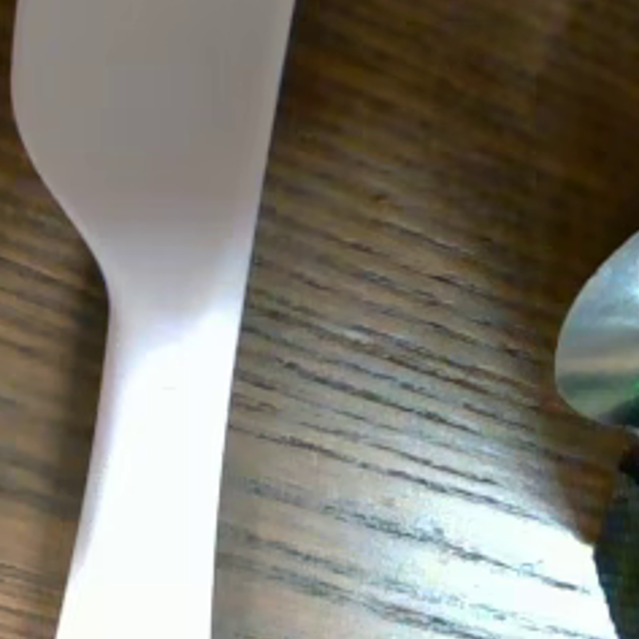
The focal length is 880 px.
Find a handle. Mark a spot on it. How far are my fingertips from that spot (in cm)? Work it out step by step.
Where the fingertips would meet: pixel (182, 518), depth ≈ 9.5 cm
Handle: pixel (139, 599), depth ≈ 10.2 cm
Ahead = object depth - fingertip depth = 10.2 - 9.5 = 0.7 cm
Right of the fingertips ≈ -0.5 cm
Down from the fingertips ≈ 1.2 cm
Straight-line distance = sqrt(ahead^2 + right^2 + down^2) = sqrt(0.7^2 + (-0.5)^2 + 1.2^2) = 1.5 cm
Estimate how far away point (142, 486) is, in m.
0.094
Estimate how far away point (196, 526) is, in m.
0.097
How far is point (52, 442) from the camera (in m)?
0.095
